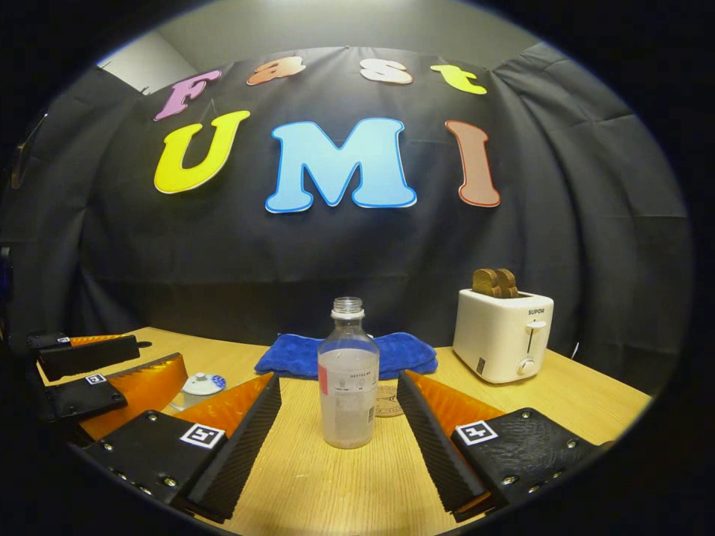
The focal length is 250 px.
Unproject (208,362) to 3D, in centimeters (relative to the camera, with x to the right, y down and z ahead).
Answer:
(-30.3, 22.1, 38.1)

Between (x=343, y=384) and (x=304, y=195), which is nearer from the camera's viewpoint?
(x=343, y=384)

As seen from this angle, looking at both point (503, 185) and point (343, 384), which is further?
point (503, 185)

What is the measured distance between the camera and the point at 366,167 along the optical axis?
0.511m

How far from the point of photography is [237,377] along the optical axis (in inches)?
13.44

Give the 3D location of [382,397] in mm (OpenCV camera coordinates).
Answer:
(42, 217, 303)

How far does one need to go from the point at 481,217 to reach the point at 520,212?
0.159 metres

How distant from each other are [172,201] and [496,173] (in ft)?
2.987

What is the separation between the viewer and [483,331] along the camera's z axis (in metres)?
0.340

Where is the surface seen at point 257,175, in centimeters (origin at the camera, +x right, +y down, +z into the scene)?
(-23.7, -25.8, 49.6)

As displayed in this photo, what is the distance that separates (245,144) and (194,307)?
51.1 centimetres

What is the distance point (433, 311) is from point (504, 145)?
622 mm

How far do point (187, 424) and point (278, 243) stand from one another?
18.74 inches

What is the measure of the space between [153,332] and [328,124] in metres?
0.829

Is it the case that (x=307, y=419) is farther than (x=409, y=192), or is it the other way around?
(x=409, y=192)

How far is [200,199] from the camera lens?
48.4cm

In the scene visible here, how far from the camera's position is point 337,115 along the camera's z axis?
51.5cm

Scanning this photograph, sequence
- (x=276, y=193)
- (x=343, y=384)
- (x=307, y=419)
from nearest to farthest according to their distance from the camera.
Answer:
(x=343, y=384) → (x=307, y=419) → (x=276, y=193)

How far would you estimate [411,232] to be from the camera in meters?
0.515

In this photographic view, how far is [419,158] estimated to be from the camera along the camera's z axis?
519mm

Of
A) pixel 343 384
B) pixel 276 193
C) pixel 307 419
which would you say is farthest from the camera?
pixel 276 193

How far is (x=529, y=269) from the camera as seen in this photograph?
54.2 centimetres

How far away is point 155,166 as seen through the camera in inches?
18.13
